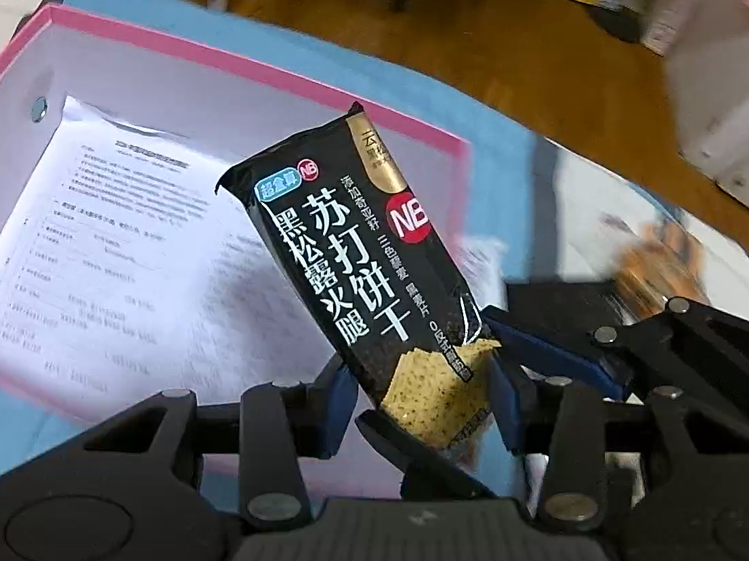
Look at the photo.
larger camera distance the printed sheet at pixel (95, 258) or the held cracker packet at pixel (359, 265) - The printed sheet
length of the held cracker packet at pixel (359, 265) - 11 cm
